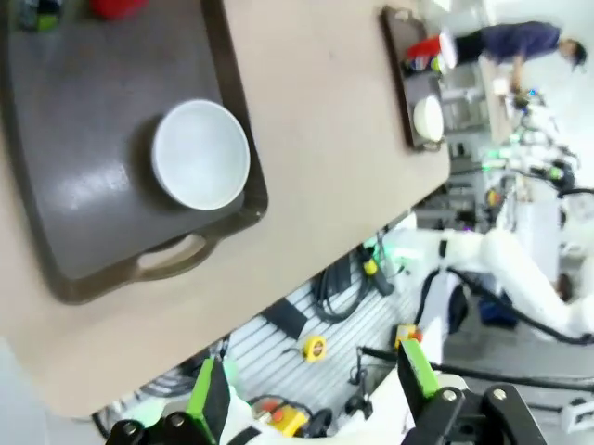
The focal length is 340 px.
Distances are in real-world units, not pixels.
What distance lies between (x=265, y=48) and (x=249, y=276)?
333 millimetres

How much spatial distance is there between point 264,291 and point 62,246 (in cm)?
28.1

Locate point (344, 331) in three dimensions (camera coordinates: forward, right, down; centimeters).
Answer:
(88.4, 13.1, 28.3)

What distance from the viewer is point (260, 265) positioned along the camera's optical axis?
0.47 meters

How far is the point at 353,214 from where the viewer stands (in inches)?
24.61

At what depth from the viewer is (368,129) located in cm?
65.7

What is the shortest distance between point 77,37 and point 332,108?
428mm

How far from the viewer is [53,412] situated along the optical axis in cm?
25.3

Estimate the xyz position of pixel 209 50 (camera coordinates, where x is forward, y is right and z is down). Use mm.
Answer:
(380, -112, -227)

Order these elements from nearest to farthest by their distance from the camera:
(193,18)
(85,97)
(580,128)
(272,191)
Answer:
(85,97) < (193,18) < (272,191) < (580,128)

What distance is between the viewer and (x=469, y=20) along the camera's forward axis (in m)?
2.54

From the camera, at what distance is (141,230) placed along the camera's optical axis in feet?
1.10

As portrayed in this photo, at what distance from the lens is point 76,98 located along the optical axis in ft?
0.89

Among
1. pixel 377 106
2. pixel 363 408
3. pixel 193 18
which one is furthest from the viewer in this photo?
pixel 363 408

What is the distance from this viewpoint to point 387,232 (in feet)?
3.33

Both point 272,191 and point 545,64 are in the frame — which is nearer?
point 272,191

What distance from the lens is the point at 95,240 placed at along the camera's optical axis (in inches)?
11.79

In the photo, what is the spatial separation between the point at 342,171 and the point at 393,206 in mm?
210

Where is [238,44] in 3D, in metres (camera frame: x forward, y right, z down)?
(0.415, -0.080, -0.253)

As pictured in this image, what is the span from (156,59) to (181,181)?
0.15m

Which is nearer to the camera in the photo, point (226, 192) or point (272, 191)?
point (226, 192)

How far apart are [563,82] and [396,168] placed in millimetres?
3152
